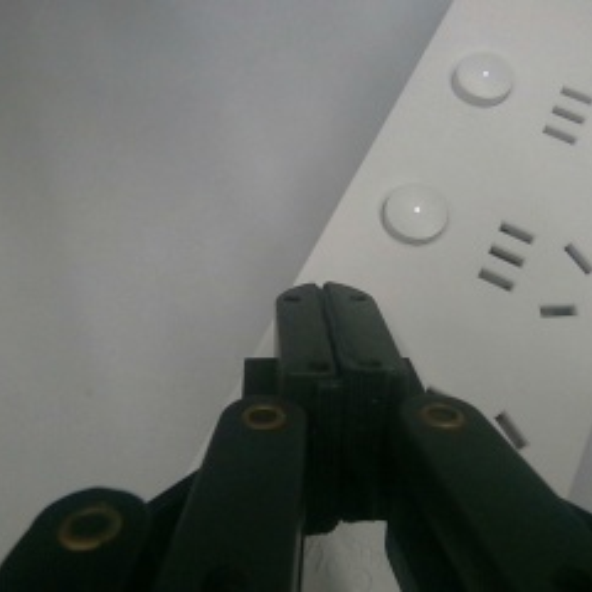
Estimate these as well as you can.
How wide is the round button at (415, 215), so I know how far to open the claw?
15mm
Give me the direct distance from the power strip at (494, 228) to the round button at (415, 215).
18mm
